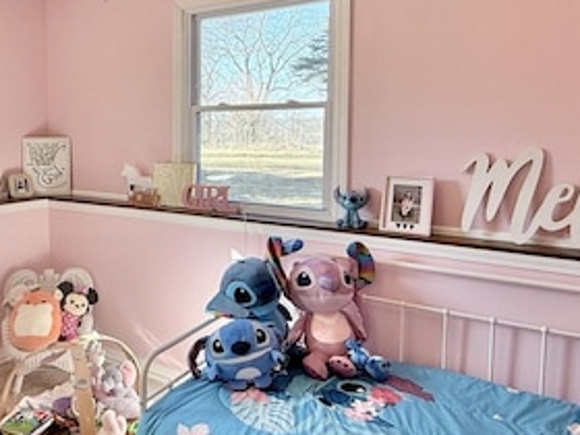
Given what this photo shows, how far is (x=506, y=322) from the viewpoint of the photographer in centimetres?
233

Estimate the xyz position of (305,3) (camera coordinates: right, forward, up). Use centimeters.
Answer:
(5, 260, 103)

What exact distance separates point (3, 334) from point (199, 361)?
1.43m

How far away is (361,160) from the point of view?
2559 mm

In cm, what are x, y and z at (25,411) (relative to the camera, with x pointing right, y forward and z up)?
(-125, 240, -91)

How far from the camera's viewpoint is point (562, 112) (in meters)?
2.23

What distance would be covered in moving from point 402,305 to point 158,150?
149 centimetres

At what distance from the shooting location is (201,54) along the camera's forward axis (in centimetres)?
286

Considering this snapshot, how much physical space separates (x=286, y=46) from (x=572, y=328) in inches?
64.0

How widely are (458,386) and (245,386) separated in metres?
0.77

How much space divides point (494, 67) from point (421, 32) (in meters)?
0.31

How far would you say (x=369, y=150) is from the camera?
2535 millimetres

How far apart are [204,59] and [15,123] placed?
4.22 ft

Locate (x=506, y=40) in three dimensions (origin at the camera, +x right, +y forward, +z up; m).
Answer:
(0.77, 2.26, 0.69)

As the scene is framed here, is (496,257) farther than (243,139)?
No

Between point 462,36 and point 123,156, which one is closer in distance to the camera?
point 462,36

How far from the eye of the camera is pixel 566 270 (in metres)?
2.20

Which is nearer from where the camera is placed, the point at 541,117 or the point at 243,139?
the point at 541,117

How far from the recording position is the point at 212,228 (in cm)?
273

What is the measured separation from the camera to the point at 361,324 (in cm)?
239

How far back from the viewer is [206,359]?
210 cm
